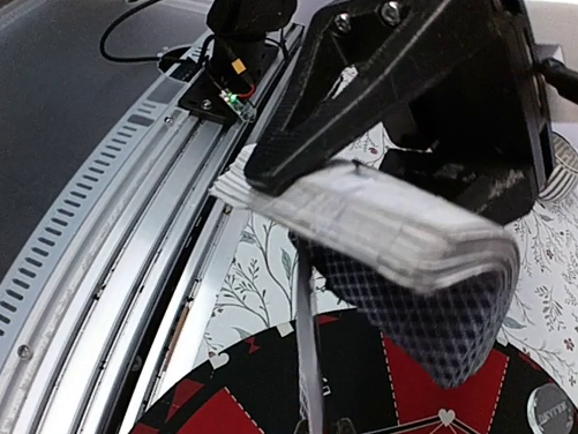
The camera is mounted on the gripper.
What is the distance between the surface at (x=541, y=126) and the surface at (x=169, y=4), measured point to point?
roughly 65.3 cm
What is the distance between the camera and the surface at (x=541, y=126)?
roughly 11.6 cm
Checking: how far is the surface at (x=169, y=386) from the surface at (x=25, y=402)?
roughly 11.0 cm
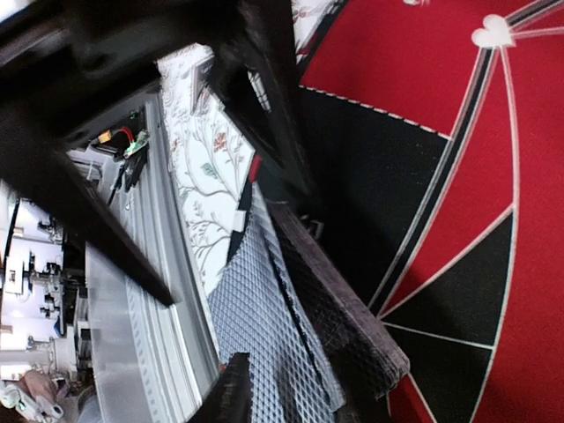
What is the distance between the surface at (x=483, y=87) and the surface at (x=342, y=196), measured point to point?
roughly 6.9 cm
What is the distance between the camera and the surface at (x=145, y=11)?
roughly 6.3 cm
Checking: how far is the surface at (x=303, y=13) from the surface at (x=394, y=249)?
roughly 15.3 cm
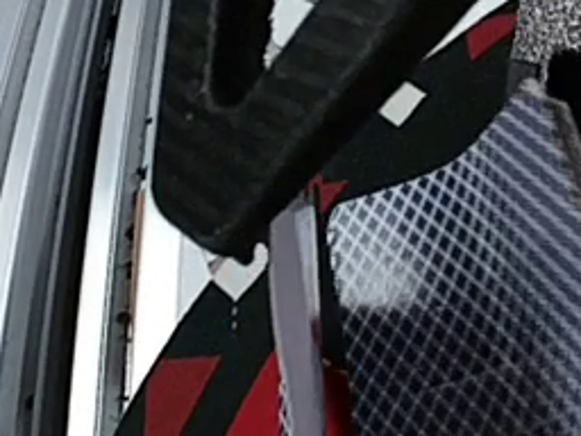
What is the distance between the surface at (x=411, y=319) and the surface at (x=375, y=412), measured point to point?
roughly 1.9 cm
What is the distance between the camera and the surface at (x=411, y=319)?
roughly 14.8 cm
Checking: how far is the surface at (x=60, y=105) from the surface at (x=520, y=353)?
roughly 15.8 cm
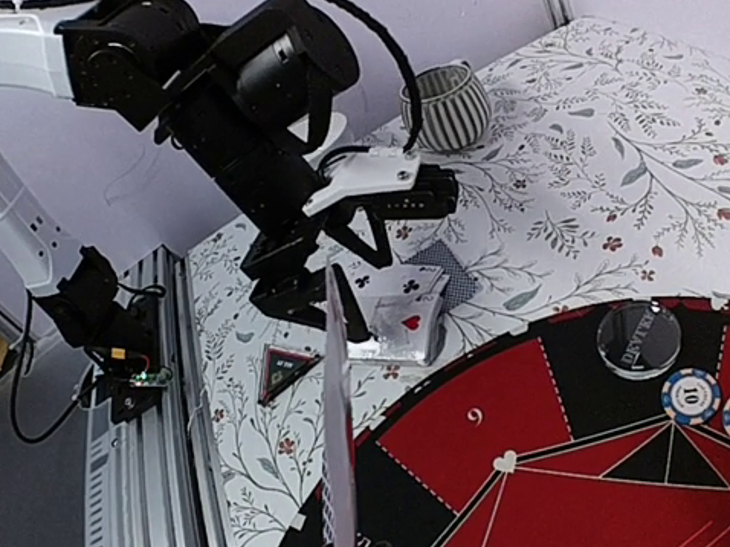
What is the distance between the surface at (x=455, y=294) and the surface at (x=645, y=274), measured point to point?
roughly 15.6 cm
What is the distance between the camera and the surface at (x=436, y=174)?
roughly 30.9 cm
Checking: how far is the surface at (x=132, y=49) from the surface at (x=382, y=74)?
roughly 52.0 cm
